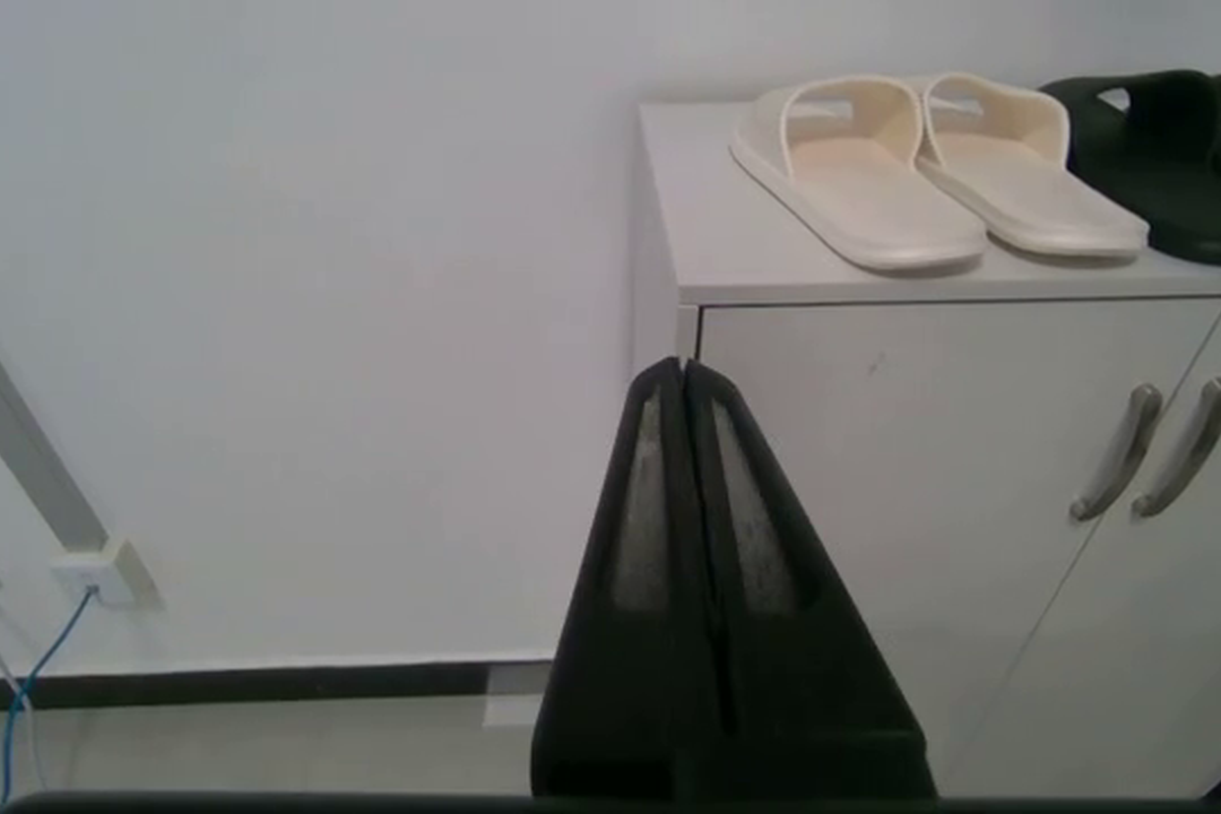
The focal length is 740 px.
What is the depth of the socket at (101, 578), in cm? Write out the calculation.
True size ≈ 9.0 cm
Opposite edges: (65, 590), (143, 566)
Size in pixels = √((143 − 65)² + (590 − 566)²) = 82 px
Depth = focal length × true size / size in pixels = 740 × 9.0 / 82 = 81.2 cm
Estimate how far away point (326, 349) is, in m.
0.717
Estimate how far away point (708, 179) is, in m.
0.452
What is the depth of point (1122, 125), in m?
0.472
